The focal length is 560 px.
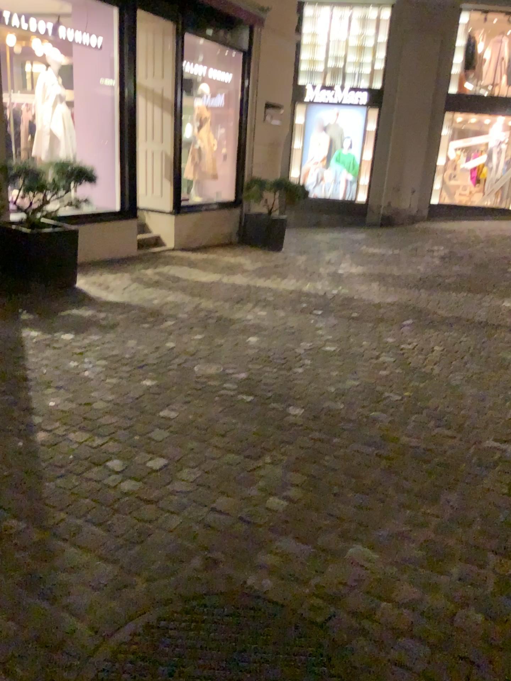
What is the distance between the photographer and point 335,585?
1748 millimetres

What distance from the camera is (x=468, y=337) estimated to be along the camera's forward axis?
4586 mm

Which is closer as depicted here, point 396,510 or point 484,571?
point 484,571

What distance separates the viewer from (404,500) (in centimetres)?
225

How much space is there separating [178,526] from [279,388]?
4.85ft

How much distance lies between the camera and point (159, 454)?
8.34 feet

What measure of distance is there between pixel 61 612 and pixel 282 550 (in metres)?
0.71

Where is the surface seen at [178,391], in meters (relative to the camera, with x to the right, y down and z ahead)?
(-0.45, 0.34, 3.29)

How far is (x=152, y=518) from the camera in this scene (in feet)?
6.78

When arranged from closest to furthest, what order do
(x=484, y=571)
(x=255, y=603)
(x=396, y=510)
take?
(x=255, y=603) → (x=484, y=571) → (x=396, y=510)

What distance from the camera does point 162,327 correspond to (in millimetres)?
4680

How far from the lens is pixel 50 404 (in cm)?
305

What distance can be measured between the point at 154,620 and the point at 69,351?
2.65 metres

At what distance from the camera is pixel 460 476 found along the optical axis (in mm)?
2432

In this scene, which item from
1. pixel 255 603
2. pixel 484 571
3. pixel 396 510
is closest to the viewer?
pixel 255 603

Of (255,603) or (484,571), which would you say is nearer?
(255,603)

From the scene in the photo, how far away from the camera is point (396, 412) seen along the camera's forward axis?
121 inches

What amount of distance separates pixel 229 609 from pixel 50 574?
1.90 ft

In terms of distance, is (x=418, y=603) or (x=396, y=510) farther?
(x=396, y=510)

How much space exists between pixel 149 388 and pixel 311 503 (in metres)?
1.43

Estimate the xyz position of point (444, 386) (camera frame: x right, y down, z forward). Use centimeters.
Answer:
(118, 33, 350)

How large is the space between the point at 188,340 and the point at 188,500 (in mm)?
2228

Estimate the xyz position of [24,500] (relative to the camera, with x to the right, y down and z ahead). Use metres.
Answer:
(-0.88, 0.64, 2.16)
